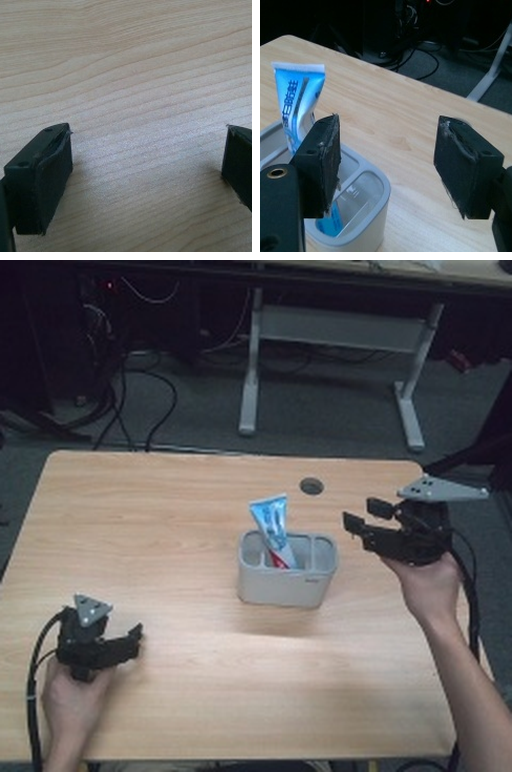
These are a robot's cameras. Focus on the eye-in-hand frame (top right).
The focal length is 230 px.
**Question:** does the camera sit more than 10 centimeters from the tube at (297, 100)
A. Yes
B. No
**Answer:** A

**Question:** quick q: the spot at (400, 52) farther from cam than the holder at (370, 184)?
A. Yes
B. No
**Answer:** A

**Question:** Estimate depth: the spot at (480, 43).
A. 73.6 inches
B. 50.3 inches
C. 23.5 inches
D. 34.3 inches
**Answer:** A

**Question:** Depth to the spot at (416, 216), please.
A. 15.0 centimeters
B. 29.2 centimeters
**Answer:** B

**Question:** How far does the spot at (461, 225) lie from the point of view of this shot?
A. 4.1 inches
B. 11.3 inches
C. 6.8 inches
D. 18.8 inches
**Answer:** B

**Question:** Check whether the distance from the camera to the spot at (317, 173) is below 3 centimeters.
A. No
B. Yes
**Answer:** A

